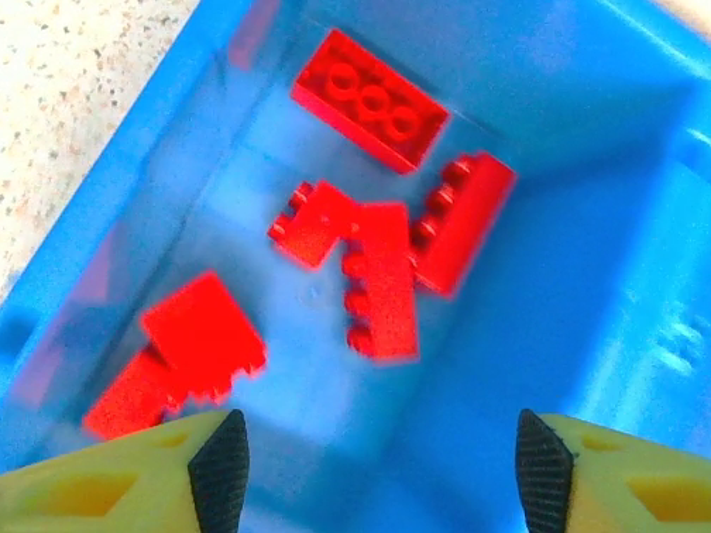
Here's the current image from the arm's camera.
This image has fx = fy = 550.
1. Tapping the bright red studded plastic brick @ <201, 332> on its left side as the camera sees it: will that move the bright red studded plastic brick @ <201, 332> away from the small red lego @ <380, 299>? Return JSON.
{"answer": "no"}
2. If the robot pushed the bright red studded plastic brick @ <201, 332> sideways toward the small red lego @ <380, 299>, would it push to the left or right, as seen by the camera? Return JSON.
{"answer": "right"}
